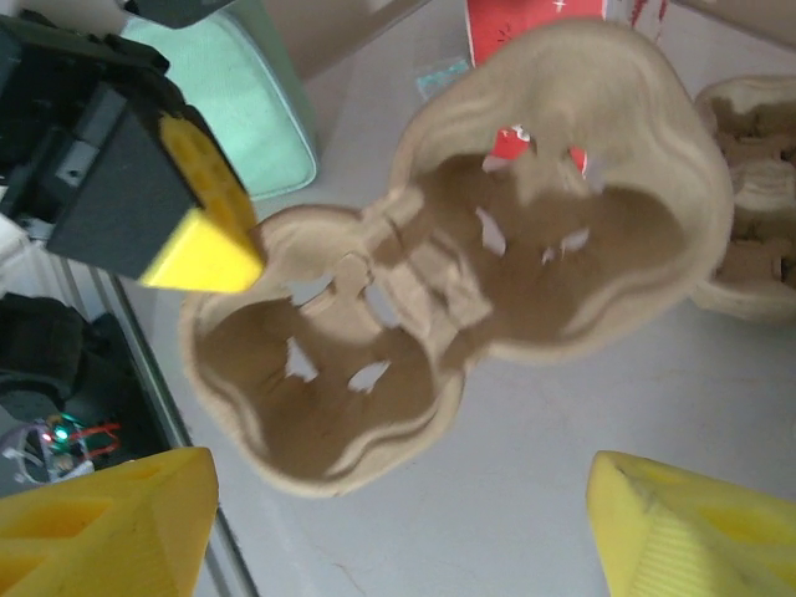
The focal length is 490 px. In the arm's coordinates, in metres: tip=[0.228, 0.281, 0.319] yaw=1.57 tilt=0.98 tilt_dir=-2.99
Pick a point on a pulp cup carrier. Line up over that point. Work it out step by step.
Pulp cup carrier: at (498, 274)
Spot straight below the gripper: (490, 540)
Offset right in the image ≈ 0.023 m
Offset up in the image ≈ 0.089 m
Image right, in the arm's axes = (cos(yaw), sin(yaw)) = (cos(1.57), sin(1.57)) = (0.001, 1.000)
Image up, in the arm's axes = (-sin(yaw), cos(yaw)) = (-1.000, 0.001)
Move = offset right × image right + offset up × image up = 0.023 × (0.001, 1.000) + 0.089 × (-1.000, 0.001) = (-0.089, 0.023) m
Target = tip + move = (0.228, 0.281) + (-0.089, 0.023) = (0.139, 0.304) m
Length of the move = √((-0.089)² + 0.023²) = 0.092 m
Lined up before the move (within 0.02 m)? 0.092 ≥ 0.02, so no
